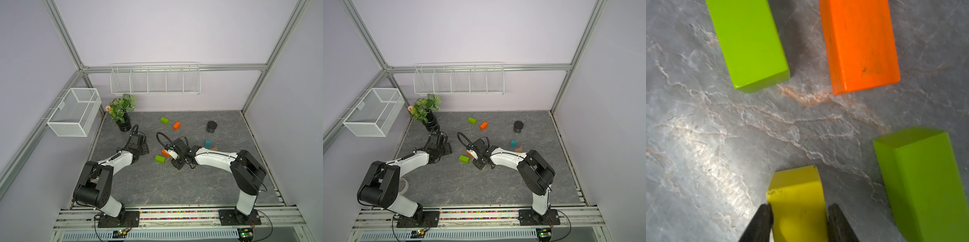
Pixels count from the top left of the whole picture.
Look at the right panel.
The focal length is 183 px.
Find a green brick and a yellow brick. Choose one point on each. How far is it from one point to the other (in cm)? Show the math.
Green brick: at (743, 25), depth: about 9.2 cm
Yellow brick: at (795, 182), depth: about 9.5 cm
Difference in the image plane: about 7.9 cm
Depth difference = 9.5 - 9.2 = 0.3 cm
Distance = sqrt(difference in the image plane^2 + depth difference^2) = sqrt(7.9^2 + 0.3^2) = 7.9 cm
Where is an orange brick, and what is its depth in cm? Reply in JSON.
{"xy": [858, 27], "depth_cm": 9.3}
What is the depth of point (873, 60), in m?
0.09
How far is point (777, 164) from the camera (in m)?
0.12
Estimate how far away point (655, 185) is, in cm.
12.2
